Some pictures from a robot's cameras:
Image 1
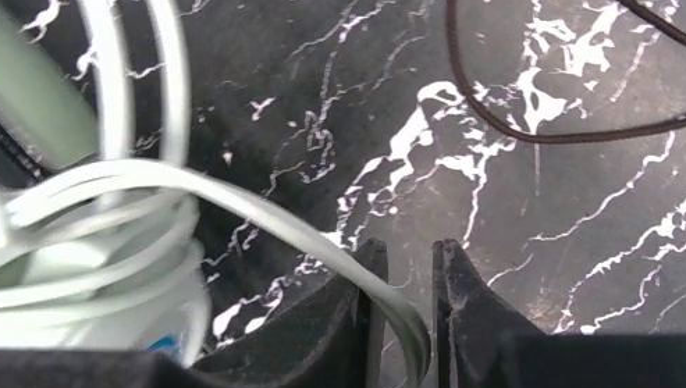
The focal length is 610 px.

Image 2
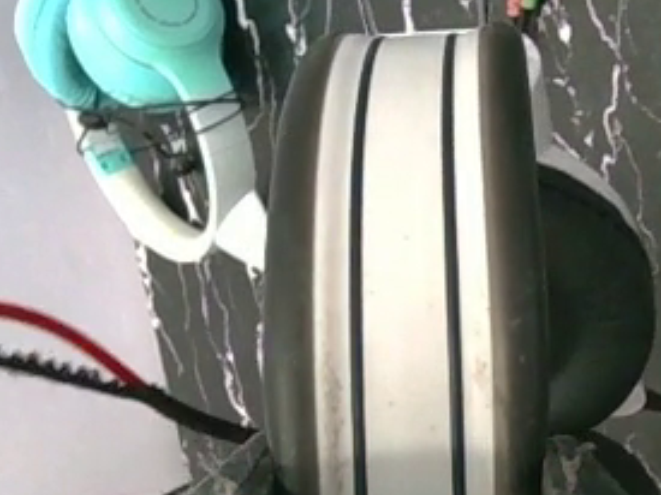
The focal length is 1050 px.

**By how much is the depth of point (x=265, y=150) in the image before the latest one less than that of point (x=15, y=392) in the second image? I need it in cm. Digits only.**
41.6

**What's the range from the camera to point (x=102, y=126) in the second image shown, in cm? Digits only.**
70.0

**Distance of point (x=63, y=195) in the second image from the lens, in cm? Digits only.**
78.2

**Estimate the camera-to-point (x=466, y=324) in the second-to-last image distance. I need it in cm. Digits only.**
8.8

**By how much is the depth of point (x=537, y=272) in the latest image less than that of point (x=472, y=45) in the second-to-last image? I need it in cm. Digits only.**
16.8

